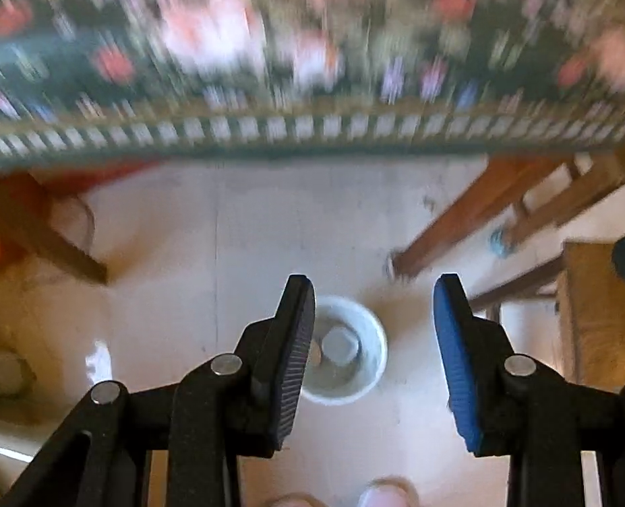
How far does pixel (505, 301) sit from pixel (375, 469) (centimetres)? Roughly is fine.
about 44 centimetres
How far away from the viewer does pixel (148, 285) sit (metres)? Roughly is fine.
about 0.85 metres
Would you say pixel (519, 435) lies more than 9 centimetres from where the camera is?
no
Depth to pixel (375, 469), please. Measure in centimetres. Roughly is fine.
about 78 centimetres
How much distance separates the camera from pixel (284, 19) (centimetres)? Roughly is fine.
about 17 centimetres
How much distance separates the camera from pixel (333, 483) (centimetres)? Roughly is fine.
about 77 centimetres
